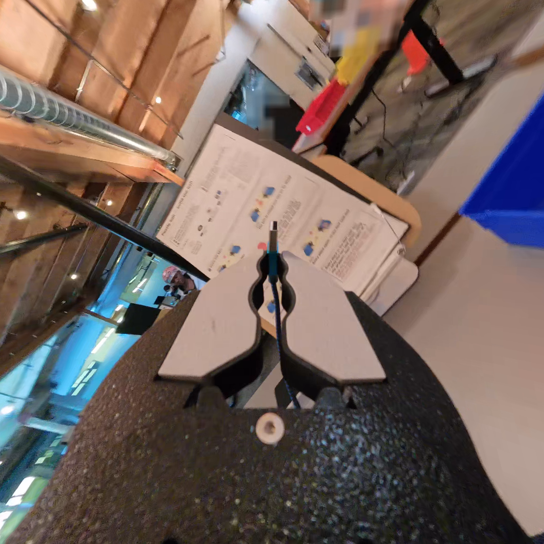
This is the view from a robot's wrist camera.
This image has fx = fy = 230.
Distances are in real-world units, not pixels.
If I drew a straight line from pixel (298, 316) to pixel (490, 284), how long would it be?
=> 40.9 centimetres
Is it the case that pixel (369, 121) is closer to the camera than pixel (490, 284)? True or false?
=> false
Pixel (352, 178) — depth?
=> 40.7 centimetres
